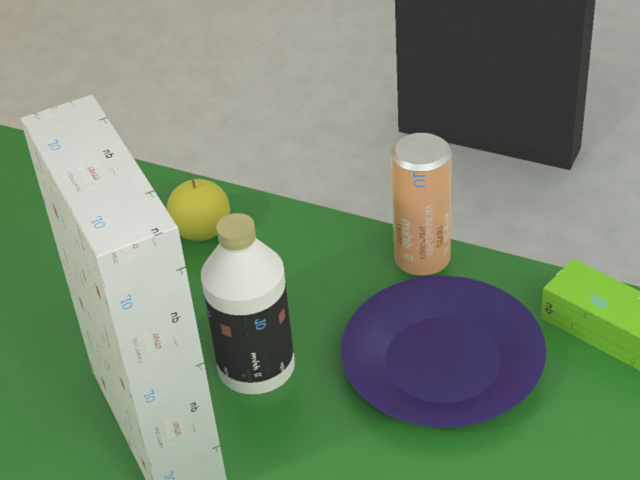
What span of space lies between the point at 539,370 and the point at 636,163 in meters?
1.778

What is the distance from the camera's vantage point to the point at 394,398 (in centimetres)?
102.6

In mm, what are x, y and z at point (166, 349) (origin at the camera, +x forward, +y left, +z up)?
(859, 108, -77)

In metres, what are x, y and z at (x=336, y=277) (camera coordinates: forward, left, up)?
(1.154, -0.016, -0.035)

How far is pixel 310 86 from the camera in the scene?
3003 millimetres

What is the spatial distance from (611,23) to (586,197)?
691 mm

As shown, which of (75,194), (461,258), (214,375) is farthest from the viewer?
(461,258)

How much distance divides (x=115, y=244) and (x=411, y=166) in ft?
1.149

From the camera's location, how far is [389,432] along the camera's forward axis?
101.4cm

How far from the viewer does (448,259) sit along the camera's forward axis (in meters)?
1.148

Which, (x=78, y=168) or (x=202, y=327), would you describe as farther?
(x=202, y=327)

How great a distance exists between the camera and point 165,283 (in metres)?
0.821

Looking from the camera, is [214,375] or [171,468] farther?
[214,375]

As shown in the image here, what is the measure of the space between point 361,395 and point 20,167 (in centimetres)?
50.2

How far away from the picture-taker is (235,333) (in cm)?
100.4

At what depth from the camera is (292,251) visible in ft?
3.886

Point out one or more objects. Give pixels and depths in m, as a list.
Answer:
- bottle [247,309]: 0.985 m
- plate [443,351]: 1.071 m

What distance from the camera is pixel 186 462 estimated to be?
943 millimetres
